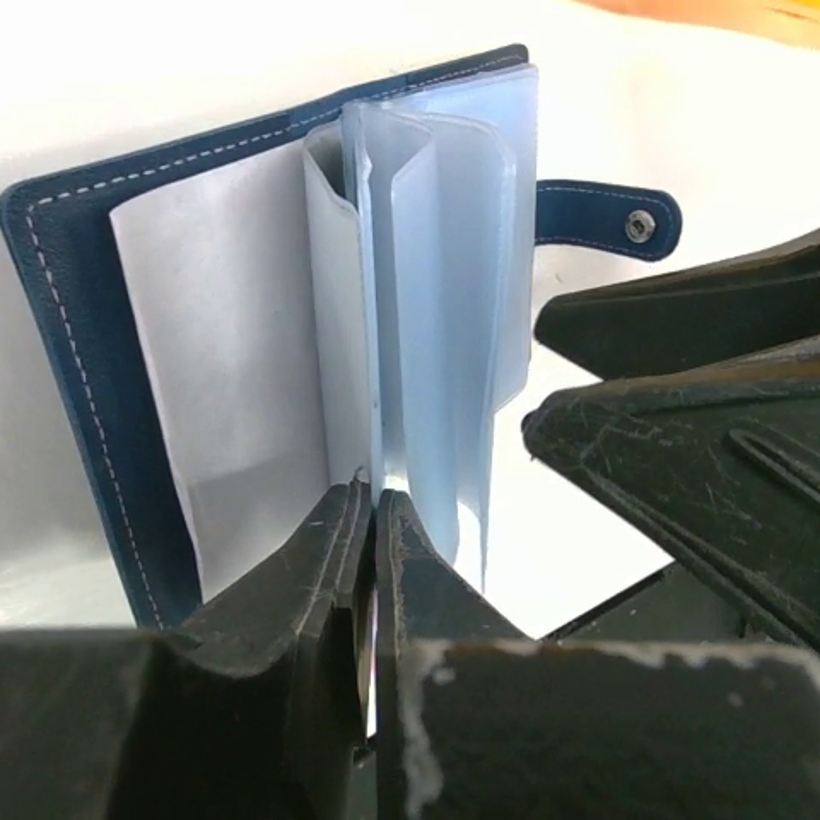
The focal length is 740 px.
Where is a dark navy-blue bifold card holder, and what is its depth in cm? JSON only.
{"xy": [246, 260], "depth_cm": 17.5}
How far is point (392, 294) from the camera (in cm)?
14.3
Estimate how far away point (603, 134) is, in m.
0.258
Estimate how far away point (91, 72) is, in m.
0.151
